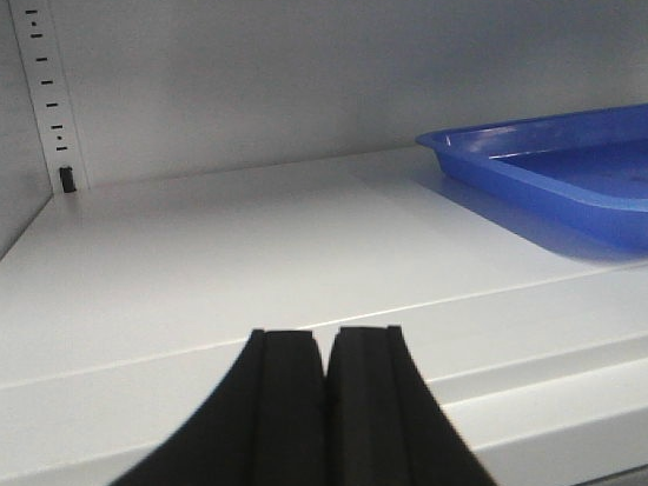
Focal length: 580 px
Which object, the point at (388, 175) or the point at (494, 267), has more distance to the camera?
1) the point at (388, 175) 2) the point at (494, 267)
1
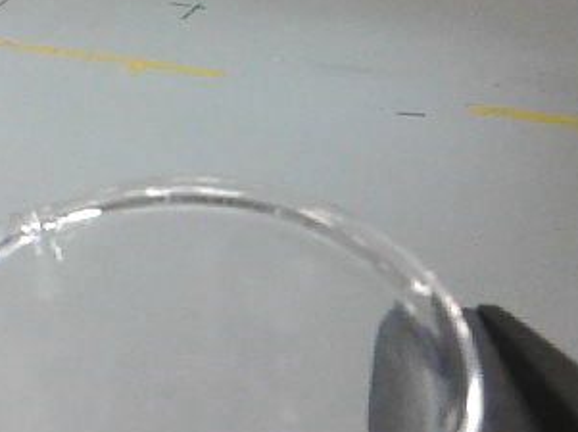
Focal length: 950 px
Which object, the point at (68, 369) or the point at (406, 70), has more distance to the camera?
1) the point at (68, 369) 2) the point at (406, 70)
2
